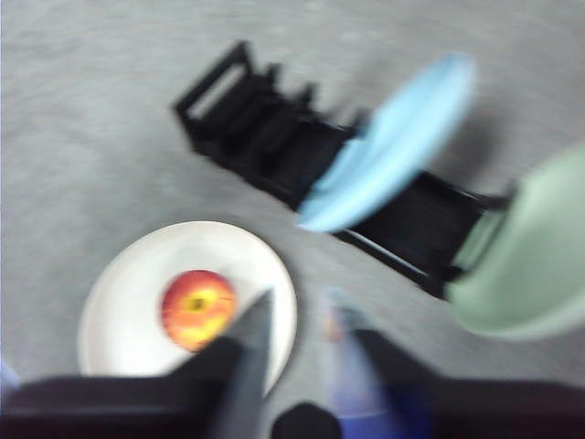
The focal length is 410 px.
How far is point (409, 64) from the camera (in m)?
0.54
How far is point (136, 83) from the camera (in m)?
0.55
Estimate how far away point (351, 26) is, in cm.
57.4
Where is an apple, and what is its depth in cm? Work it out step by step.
Position in the image: (197, 308)
Opposite edges: (168, 334), (224, 278)
Size in pixels = √((224 − 168)² + (334 − 278)²) = 79 px
Physical size ≈ 6.6 cm
Distance = focal length × physical size ÷ size in pixels = 410 × 6.6 ÷ 79 = 34.3 cm
